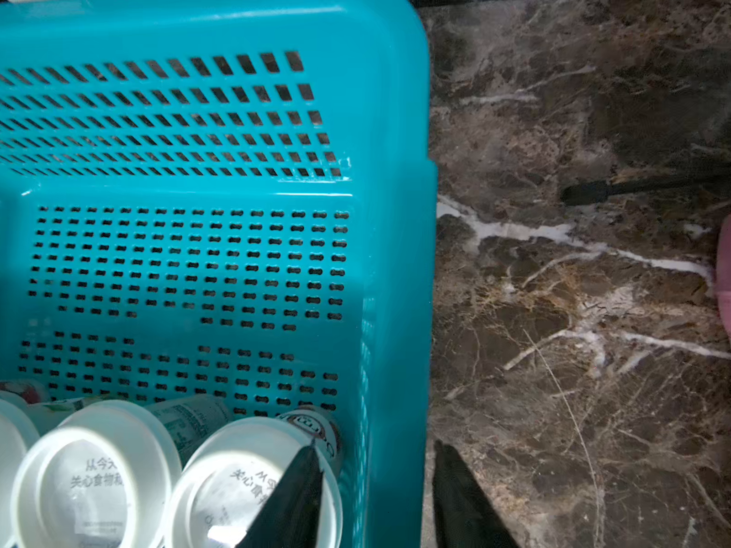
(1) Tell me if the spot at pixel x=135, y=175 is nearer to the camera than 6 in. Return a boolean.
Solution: False
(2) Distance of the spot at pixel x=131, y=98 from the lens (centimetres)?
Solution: Its depth is about 15.6 cm.
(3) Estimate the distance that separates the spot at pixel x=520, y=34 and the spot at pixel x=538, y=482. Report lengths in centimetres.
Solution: That's roughly 26.2 cm.
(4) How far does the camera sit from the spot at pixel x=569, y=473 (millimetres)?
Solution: The depth is 173 mm.
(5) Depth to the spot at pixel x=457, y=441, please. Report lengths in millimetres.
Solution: I'd estimate 185 mm.
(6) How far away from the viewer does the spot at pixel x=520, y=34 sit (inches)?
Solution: 8.0 in, roughly.
